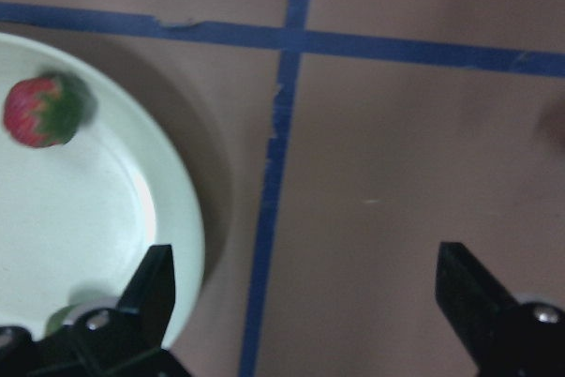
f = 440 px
Shifting the gripper to the camera's left: is that moving closer to the strawberry at pixel 45,109?
A. yes
B. no
Answer: A.
Hit the strawberry at pixel 45,109 sideways toward the farthest side edge of the frame. Which way is that, right or left?
A. left
B. right
Answer: B.
